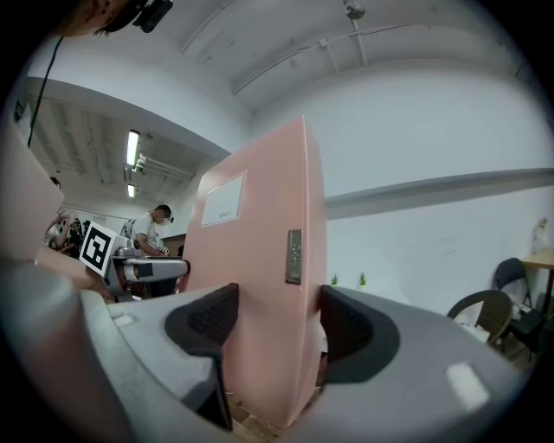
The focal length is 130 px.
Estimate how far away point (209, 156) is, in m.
2.55
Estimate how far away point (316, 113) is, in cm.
117.2
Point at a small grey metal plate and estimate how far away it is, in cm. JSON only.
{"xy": [294, 257], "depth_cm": 8.1}
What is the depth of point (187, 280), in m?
0.14
